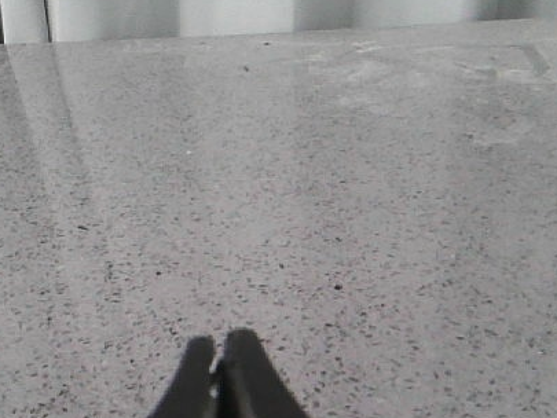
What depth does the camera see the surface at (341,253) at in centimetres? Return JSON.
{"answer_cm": 29.5}
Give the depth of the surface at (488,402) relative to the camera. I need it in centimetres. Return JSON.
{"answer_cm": 21.9}
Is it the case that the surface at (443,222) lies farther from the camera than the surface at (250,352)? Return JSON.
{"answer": true}
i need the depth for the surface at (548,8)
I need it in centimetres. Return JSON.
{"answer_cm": 66.3}
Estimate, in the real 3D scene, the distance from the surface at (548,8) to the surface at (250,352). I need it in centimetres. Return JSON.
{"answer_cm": 64.9}
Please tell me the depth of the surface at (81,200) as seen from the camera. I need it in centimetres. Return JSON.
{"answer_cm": 34.1}
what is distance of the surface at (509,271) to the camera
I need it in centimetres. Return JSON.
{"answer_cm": 28.3}
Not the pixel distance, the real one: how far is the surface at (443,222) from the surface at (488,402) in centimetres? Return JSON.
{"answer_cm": 11.3}
